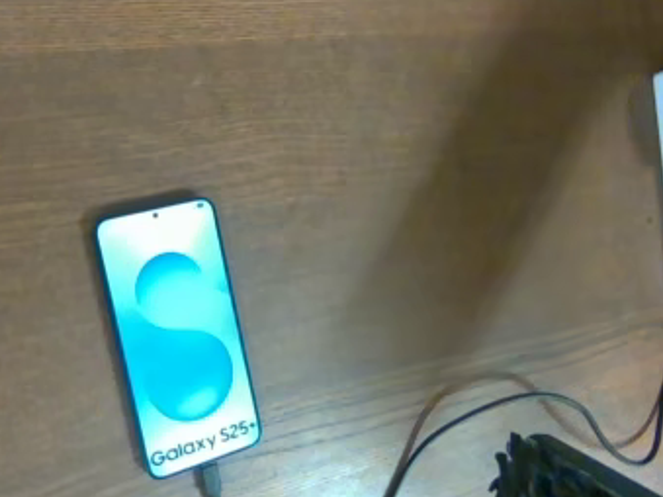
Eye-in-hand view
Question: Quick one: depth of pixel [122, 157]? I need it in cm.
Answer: Around 36.5cm.

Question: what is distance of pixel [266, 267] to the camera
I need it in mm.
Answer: Depth: 413mm.

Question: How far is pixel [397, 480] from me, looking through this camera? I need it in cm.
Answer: Somewhere near 46.5cm.

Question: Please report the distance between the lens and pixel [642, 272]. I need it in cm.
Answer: 60.3cm from the camera.

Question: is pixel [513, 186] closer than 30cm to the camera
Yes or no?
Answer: No

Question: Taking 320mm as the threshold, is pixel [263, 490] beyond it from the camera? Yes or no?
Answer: Yes

